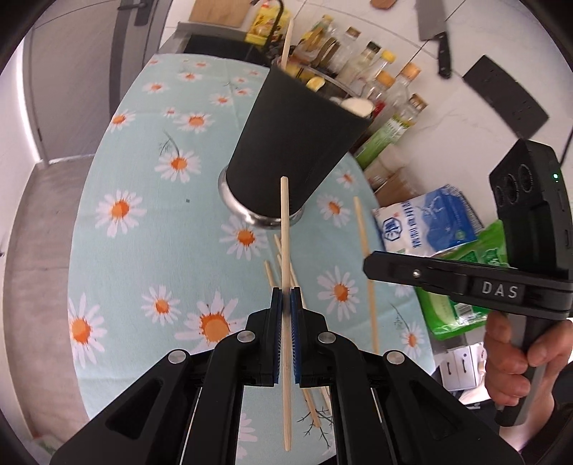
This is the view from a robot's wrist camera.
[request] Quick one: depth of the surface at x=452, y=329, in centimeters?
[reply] 28 cm
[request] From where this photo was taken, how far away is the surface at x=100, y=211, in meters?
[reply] 0.17 m
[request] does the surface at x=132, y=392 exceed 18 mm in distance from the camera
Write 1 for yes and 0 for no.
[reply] 1
